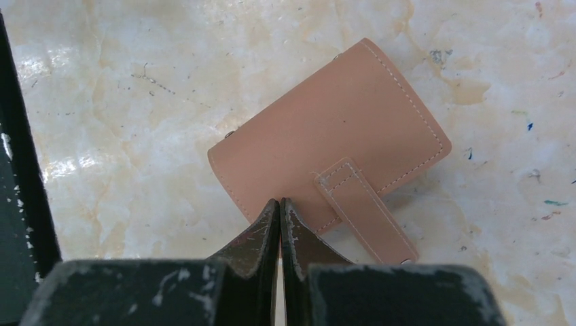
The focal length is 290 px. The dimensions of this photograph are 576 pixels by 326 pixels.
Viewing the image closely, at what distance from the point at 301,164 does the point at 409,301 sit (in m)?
0.116

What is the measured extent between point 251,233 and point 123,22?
0.562 ft

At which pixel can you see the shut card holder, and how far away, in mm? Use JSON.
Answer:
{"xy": [327, 130], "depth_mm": 143}

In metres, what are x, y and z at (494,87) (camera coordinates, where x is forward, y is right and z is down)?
(0.161, 0.114, -0.043)

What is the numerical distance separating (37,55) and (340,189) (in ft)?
0.715

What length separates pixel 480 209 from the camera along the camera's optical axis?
0.543 ft

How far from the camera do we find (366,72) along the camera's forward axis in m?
0.139

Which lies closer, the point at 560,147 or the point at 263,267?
the point at 263,267

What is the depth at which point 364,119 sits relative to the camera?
0.460 ft

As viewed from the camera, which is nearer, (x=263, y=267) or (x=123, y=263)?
(x=123, y=263)

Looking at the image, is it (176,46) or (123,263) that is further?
(176,46)

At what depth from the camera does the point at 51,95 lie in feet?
0.641

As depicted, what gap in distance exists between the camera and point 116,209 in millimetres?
194

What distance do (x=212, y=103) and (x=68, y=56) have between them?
0.105 m

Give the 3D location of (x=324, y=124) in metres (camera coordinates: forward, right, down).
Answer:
(0.144, 0.018, -0.020)

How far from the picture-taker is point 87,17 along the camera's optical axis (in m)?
0.189

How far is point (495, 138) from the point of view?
0.162m

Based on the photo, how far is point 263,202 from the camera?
0.151 metres
